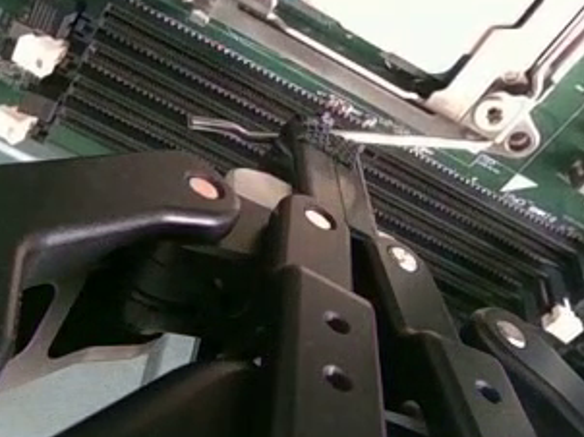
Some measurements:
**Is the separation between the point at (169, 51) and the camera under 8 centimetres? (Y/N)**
N

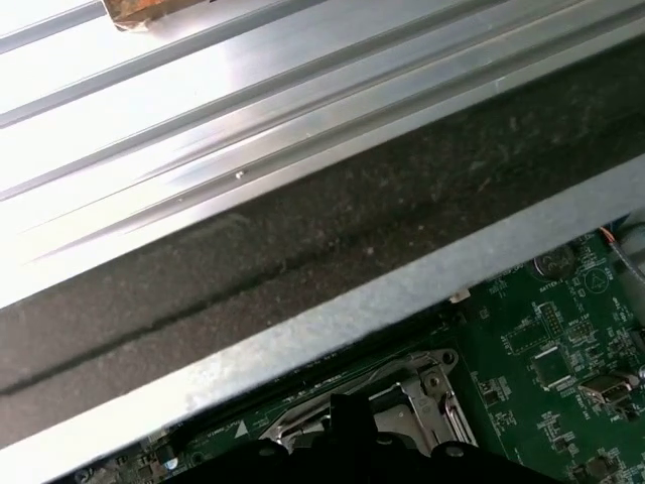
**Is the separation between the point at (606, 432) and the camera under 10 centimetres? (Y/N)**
N

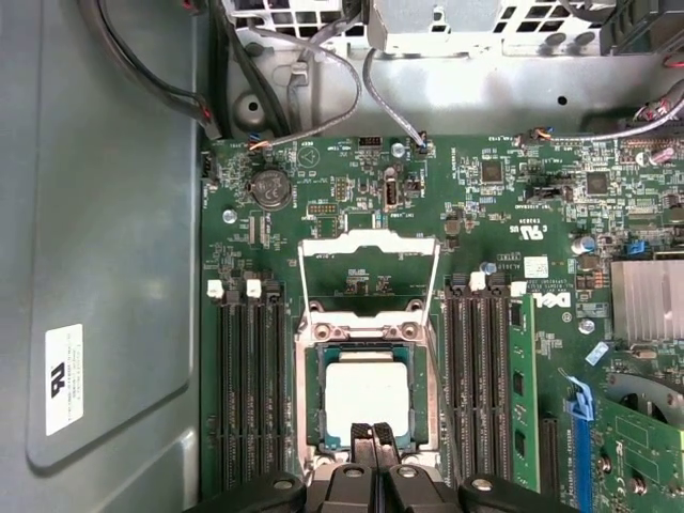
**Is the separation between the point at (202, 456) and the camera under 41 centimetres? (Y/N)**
Y

